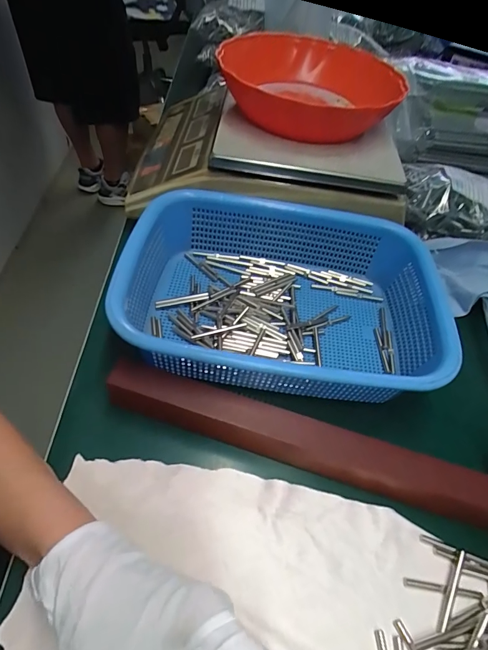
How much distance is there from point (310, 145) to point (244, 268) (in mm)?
153

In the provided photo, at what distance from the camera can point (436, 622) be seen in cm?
24.0

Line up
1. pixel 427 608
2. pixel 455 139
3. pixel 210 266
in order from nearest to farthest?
pixel 427 608 → pixel 210 266 → pixel 455 139

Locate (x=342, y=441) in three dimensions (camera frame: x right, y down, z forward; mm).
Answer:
(74, 87, 272)

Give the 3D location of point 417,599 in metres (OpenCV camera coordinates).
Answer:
(0.117, 0.185, 0.247)

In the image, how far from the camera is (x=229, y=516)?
264mm

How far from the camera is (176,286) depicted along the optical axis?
398 mm

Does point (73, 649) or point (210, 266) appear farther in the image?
point (210, 266)

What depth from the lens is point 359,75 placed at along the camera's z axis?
440mm

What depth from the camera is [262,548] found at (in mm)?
256

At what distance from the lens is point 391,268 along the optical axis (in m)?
0.404

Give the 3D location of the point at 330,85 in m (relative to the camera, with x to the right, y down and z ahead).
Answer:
(0.108, -0.301, 0.459)

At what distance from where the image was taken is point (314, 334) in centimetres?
37.1

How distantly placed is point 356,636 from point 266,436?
0.437 ft

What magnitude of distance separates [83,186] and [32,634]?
5.665 feet

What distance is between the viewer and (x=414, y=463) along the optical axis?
0.269 metres

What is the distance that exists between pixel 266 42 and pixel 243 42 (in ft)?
0.098

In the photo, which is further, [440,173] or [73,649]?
[440,173]

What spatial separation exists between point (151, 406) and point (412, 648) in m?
0.231

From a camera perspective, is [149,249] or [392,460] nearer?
[392,460]

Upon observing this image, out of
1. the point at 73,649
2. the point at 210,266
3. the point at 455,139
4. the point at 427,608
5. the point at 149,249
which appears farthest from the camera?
the point at 455,139

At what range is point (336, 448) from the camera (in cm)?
27.4

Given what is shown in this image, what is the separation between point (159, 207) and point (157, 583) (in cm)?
31.7
